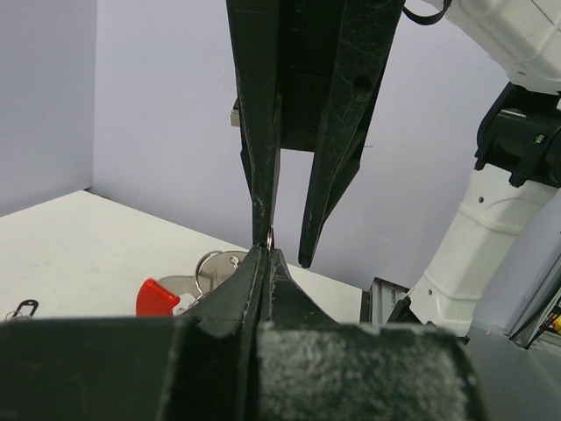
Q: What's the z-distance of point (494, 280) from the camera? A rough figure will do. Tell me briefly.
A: About 680 millimeters from the camera.
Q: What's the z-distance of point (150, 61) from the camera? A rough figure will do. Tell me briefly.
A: About 736 millimeters from the camera.
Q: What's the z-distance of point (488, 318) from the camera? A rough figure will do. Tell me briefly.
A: About 706 millimeters from the camera.
